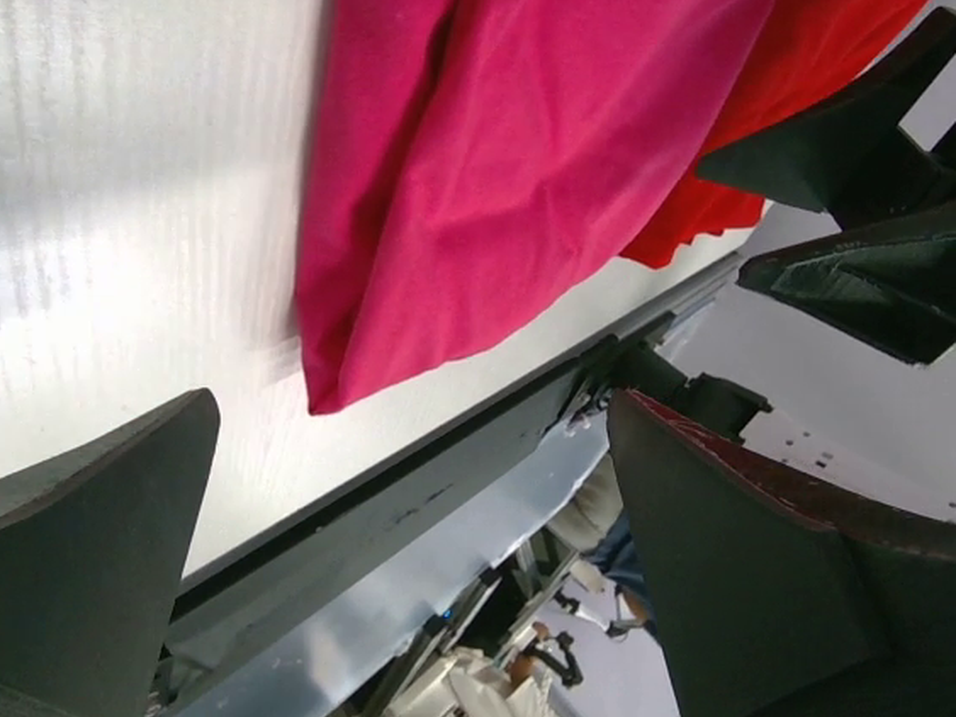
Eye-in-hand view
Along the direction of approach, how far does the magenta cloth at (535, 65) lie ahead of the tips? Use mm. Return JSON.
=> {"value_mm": 110}
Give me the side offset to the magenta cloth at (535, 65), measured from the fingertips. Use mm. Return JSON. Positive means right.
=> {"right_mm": 38}
